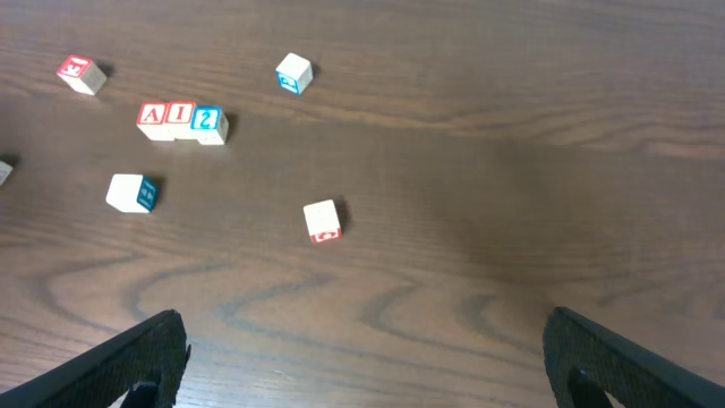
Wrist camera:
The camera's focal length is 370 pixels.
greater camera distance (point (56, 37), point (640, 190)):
point (56, 37)
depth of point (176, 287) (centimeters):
36.1
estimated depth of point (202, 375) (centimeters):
33.0
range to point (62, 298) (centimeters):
35.7
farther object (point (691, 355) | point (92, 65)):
point (92, 65)
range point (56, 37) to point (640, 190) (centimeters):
74.6
